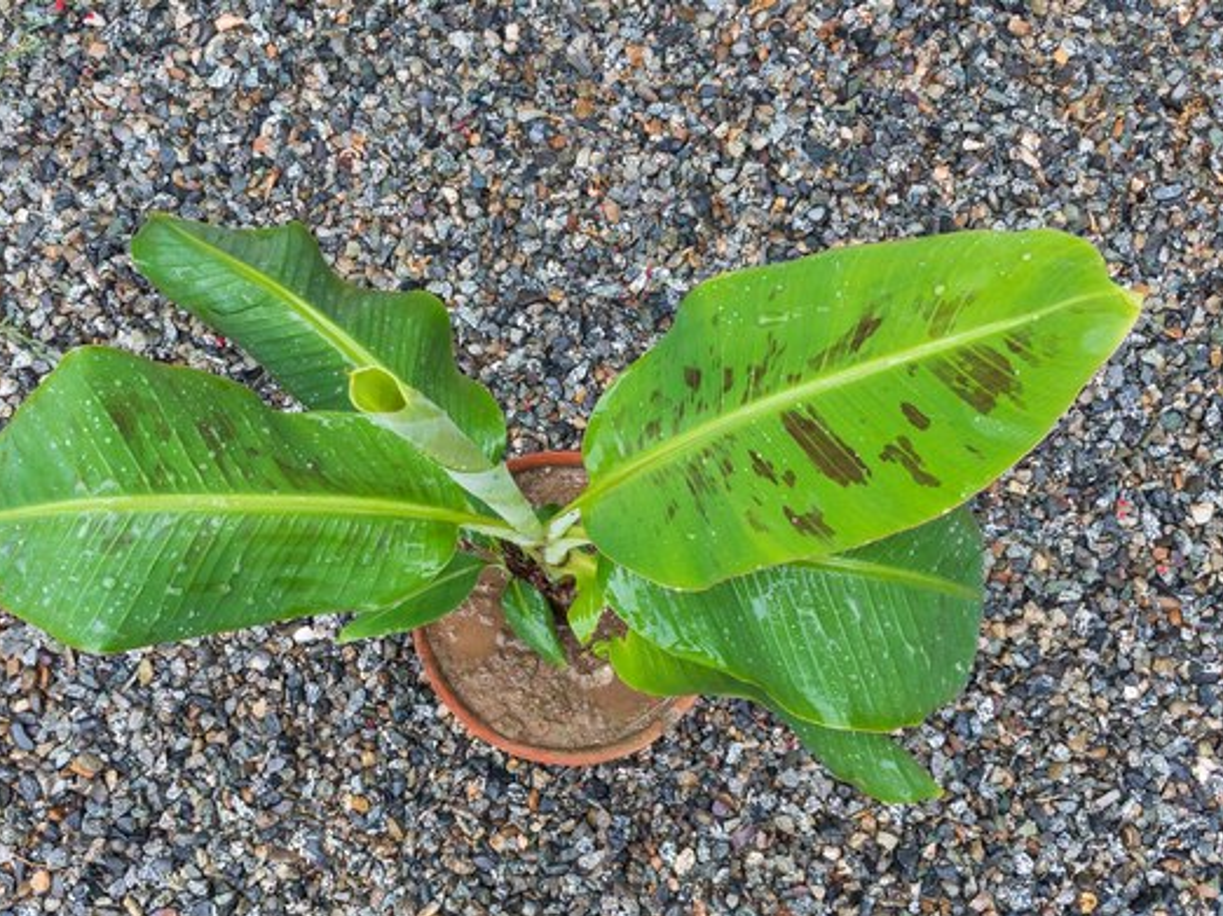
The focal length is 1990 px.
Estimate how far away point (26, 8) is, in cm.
220.5
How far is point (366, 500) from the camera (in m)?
1.394
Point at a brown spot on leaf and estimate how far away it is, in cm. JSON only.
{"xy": [825, 448], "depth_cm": 128.4}
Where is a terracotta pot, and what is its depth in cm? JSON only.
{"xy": [535, 675], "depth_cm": 184.8}
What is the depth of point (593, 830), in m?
2.003
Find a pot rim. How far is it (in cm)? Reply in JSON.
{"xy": [516, 743], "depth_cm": 183.1}
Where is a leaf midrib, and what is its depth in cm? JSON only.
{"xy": [219, 509], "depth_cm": 133.6}
